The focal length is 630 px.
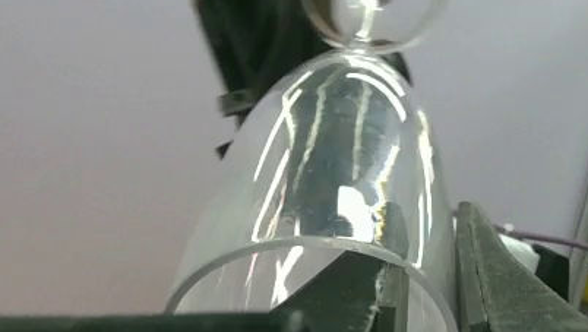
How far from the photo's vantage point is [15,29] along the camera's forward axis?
824 millimetres

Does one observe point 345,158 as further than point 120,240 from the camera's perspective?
No

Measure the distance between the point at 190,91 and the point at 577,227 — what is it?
56.8 centimetres

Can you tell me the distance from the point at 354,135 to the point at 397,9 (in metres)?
0.17

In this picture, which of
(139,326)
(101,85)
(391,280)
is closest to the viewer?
(139,326)

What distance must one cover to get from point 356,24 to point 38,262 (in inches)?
27.42

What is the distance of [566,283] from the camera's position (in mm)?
538

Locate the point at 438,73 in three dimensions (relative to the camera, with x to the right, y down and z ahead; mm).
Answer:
(194, -124, 832)

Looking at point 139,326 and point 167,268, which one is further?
point 167,268

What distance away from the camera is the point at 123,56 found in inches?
32.66

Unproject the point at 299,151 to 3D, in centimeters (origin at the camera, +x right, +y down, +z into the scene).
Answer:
(0.2, -0.3, 13.1)

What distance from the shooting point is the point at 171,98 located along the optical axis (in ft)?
2.75

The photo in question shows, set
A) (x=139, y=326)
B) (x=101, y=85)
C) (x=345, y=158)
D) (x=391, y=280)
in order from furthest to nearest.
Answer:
(x=101, y=85), (x=345, y=158), (x=391, y=280), (x=139, y=326)

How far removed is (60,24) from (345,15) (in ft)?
2.04

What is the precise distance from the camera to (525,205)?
862 millimetres

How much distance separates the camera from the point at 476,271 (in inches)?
3.63

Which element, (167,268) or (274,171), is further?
(167,268)

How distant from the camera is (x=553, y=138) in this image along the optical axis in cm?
84.9

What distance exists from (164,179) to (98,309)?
0.608 ft

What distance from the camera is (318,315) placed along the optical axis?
80 millimetres

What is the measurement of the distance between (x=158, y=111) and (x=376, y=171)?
743 millimetres

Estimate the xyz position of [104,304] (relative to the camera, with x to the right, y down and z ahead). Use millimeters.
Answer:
(-232, 174, 879)

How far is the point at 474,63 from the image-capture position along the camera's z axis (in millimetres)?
831
